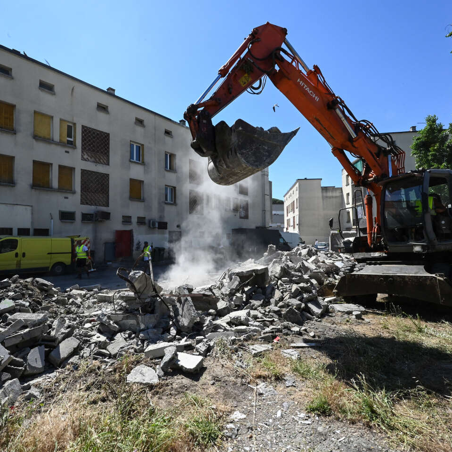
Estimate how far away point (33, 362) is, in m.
3.893
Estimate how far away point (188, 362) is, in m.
3.955
